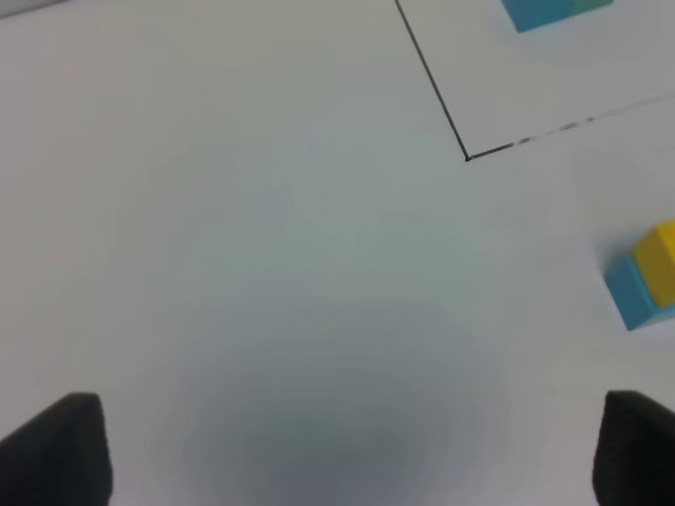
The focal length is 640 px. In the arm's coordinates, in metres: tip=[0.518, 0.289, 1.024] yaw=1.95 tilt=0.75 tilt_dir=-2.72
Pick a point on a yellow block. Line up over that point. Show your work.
Yellow block: at (655, 252)
Spot straight below the gripper: (367, 463)
Offset right in the picture ≈ 0.167 m
Offset up in the picture ≈ 0.112 m
Picture right, in the arm's axes = (cos(yaw), sin(yaw)) = (cos(1.95), sin(1.95)) = (-0.370, 0.929)
Picture up, in the arm's axes = (-sin(yaw), cos(yaw)) = (-0.929, -0.370)
Move = offset right × picture right + offset up × picture up = 0.167 × (-0.370, 0.929) + 0.112 × (-0.929, -0.370) = (-0.166, 0.114) m
New position = tip + move = (0.518, 0.289) + (-0.166, 0.114) = (0.352, 0.403) m
Length of the move = √((-0.166)² + 0.114²) = 0.201 m
Lined up before moving (within 0.02 m)? 0.201 ≥ 0.02, so no
